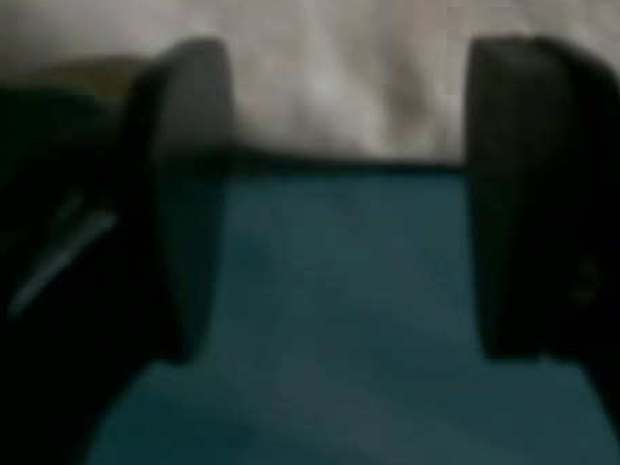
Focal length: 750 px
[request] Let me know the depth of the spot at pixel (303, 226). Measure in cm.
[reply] 14.9 cm
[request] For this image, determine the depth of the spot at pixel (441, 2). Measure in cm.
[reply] 14.9 cm
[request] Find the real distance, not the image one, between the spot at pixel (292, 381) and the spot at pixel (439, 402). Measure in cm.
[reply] 3.3 cm
